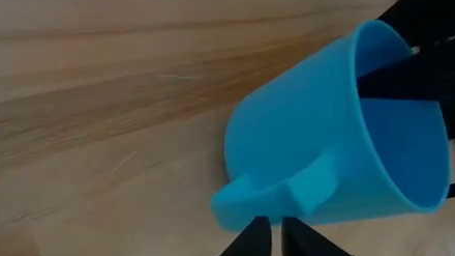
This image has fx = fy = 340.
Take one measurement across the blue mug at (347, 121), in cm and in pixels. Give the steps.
Real size ~ 11.1 cm
Endpoints: (225, 135), (441, 112)
Apparent size = sqrt((441 - 225)**2 + (135 - 112)**2) = 217 px
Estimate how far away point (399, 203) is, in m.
0.130
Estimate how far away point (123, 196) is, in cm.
15.4
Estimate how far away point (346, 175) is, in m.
0.128
